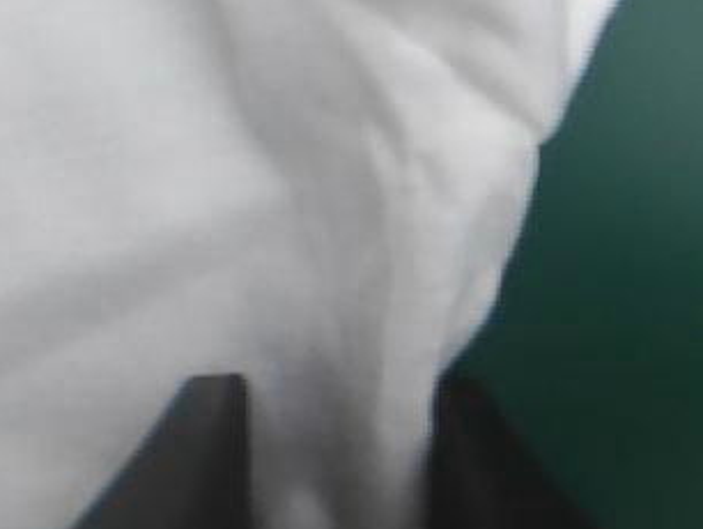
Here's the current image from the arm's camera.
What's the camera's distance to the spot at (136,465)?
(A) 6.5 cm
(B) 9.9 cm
B
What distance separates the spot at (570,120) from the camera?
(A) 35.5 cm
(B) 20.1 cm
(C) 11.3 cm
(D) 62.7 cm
C
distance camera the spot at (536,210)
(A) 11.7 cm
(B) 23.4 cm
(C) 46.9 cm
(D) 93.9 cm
A
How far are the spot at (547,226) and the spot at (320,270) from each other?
2.4 cm.
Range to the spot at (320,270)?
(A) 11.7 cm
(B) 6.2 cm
A
